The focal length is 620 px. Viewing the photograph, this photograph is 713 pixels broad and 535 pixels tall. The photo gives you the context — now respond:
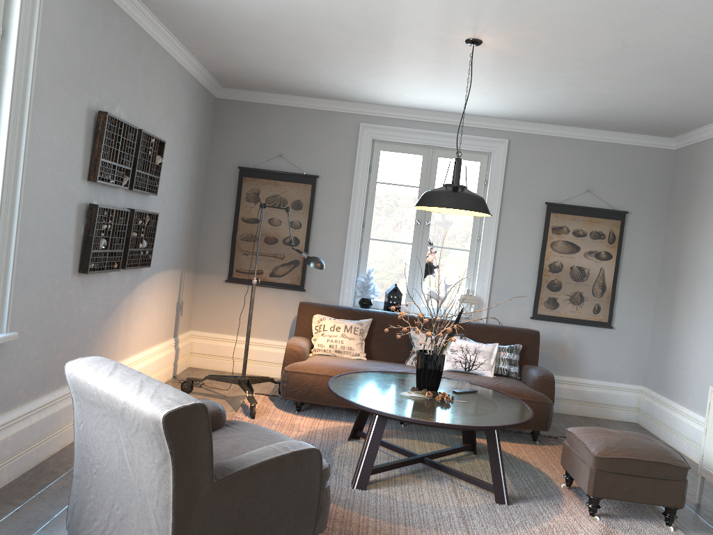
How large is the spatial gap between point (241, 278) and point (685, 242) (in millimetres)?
4110

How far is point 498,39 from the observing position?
3.79 meters

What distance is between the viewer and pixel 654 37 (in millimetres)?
3479

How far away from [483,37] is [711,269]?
9.36ft

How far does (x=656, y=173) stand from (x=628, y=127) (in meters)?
0.63

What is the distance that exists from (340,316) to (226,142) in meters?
2.09

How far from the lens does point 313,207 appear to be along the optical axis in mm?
6035

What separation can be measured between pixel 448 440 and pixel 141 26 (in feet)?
11.9

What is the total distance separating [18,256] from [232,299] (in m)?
3.13

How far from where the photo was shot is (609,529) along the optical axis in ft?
10.9

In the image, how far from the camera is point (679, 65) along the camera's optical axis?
153 inches

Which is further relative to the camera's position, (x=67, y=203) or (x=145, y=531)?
(x=67, y=203)

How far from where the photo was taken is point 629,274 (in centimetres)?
596

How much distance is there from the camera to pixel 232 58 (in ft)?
16.1

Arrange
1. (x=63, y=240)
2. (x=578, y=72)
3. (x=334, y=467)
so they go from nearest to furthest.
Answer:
(x=63, y=240)
(x=334, y=467)
(x=578, y=72)

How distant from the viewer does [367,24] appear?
3.80 m

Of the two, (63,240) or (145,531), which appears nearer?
(145,531)

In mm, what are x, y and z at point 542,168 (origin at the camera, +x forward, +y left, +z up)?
(5961, -1798, 913)

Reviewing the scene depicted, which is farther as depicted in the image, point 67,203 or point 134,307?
point 134,307

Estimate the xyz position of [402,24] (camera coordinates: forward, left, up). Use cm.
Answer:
(374, -28, 144)

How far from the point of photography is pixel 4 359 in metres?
2.99

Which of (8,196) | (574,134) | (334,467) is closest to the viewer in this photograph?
(8,196)

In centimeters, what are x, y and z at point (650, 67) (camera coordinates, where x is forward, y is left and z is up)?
(397, -189, 126)
